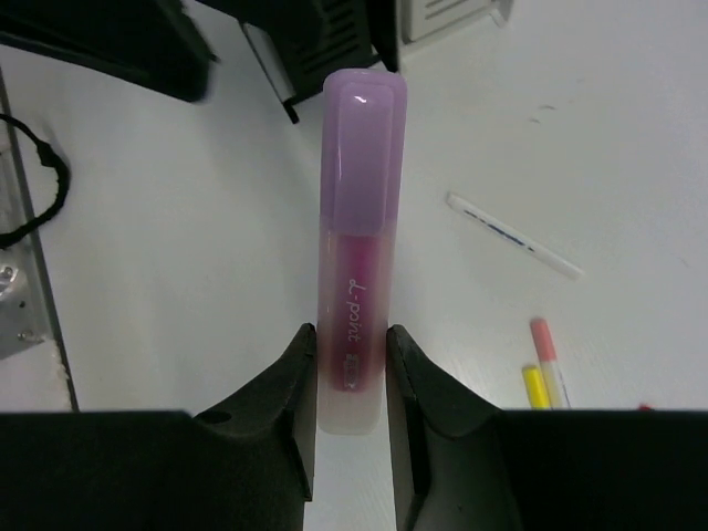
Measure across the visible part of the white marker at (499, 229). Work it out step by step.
True span ~ 12.4 cm
Opposite edges: (447, 198), (580, 276)
Span in pixels = sqrt((580 - 447)**2 + (276 - 198)**2) = 154 px
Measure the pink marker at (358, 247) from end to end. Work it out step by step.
True span ~ 11.3 cm
Opposite edges: (351, 432), (366, 70)
Span in pixels = sqrt((366 - 351)**2 + (432 - 70)**2) = 362 px
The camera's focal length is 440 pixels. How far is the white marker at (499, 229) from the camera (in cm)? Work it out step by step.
Depth = focal length * true span / span in pixels = 440 * 12.4 / 154 = 35.4 cm
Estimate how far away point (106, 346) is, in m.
0.386
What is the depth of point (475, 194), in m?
0.370
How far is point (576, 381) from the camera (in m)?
0.335
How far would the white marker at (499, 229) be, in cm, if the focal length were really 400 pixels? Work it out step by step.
Depth = focal length * true span / span in pixels = 400 * 12.4 / 154 = 32.2 cm
